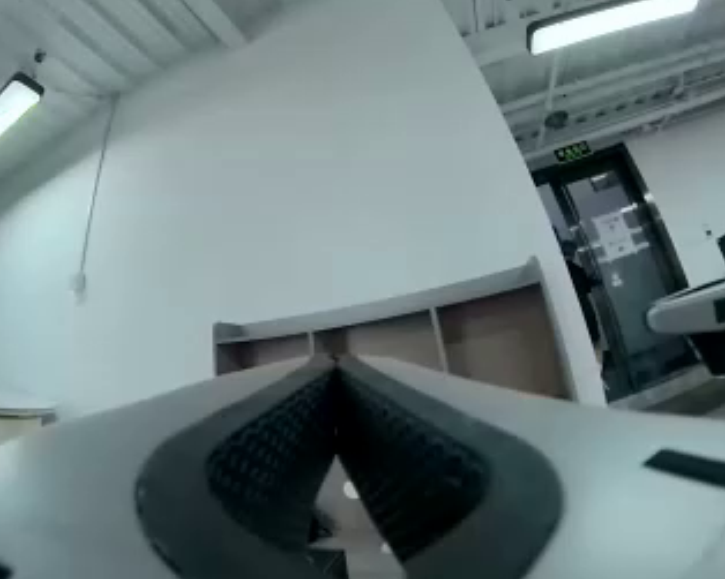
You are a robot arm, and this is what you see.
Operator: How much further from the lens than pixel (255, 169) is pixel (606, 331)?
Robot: 1.56 metres
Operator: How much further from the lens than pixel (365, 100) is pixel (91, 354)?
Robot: 0.29 metres
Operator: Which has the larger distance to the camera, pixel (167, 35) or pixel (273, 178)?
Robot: Pixel (167, 35)
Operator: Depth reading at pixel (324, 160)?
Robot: 1.13 metres
